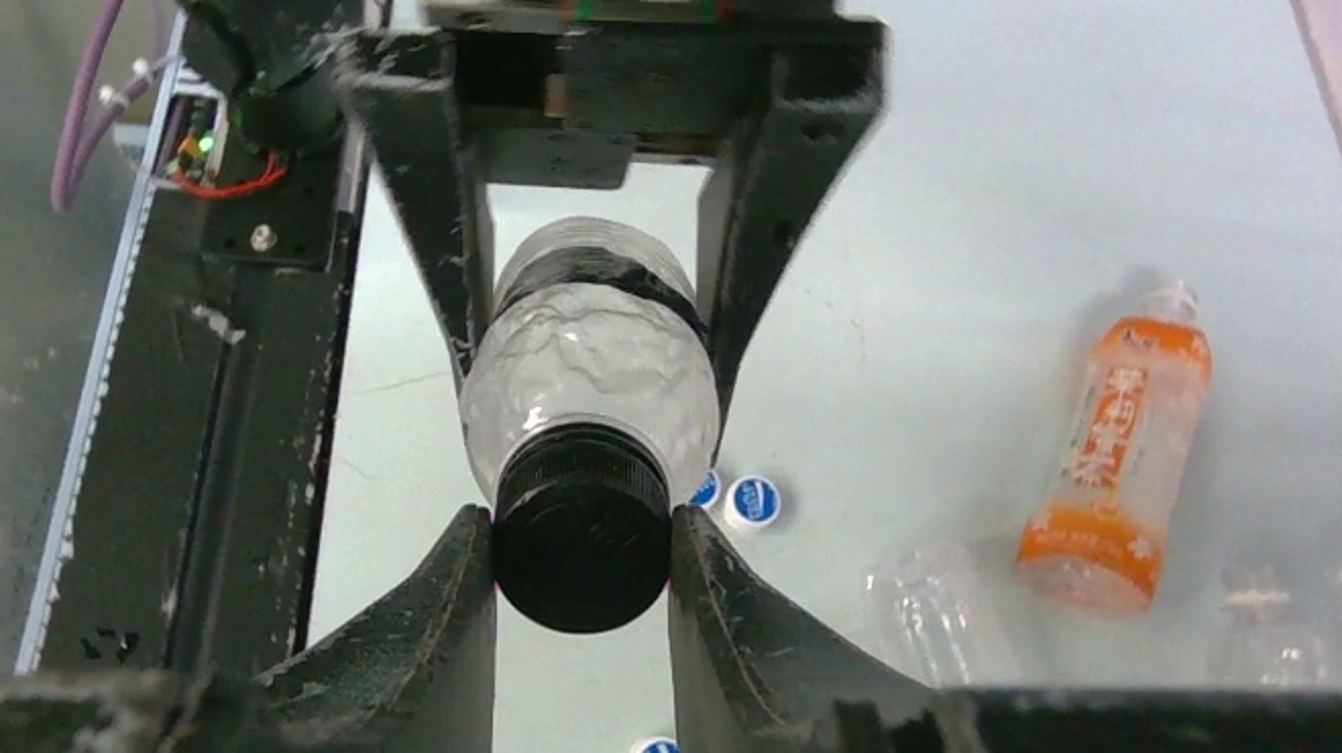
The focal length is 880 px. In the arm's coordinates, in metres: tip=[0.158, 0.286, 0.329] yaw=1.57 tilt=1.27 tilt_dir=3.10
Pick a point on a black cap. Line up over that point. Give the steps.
Black cap: at (583, 536)
Spot straight below the gripper: (585, 521)
Gap right in the image ≈ 0.000 m
Gap up in the image ≈ -0.003 m
Image right, in the arm's axes = (cos(yaw), sin(yaw)) = (cos(1.57), sin(1.57)) = (0.001, 1.000)
Image up, in the arm's axes = (-sin(yaw), cos(yaw)) = (-1.000, 0.001)
Move = gap right × image right + gap up × image up = 0.000 × (0.001, 1.000) + (-0.003) × (-1.000, 0.001) = (0.003, 0.000) m
New position = tip + move = (0.158, 0.286) + (0.003, 0.000) = (0.161, 0.286) m
Distance to move = √(0.003² + 0.000²) = 0.003 m
Lined up before the move (within 0.02 m)? 0.003 < 0.02, so yes
